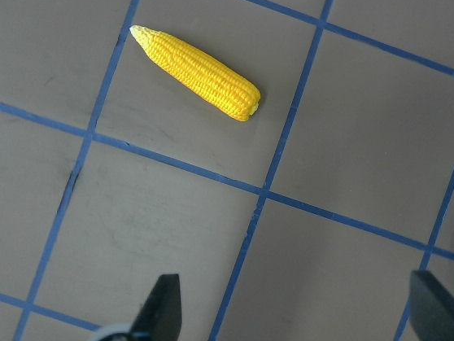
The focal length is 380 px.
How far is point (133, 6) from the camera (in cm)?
48.7
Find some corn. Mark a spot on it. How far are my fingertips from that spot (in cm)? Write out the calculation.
Where the fingertips would meet: at (291, 282), depth: about 16.0 cm
Corn: at (201, 72), depth: about 44.7 cm
Forward = object depth - fingertip depth = 44.7 - 16.0 = 28.7 cm
Right of the fingertips: about -8.6 cm
Down from the fingertips: about -14.4 cm
Total distance = sqrt(forward^2 + right^2 + down^2) = sqrt(28.7^2 + (-8.6)^2 + (-14.4)^2) = 33.2 cm
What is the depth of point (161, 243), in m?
0.494
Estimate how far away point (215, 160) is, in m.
0.496
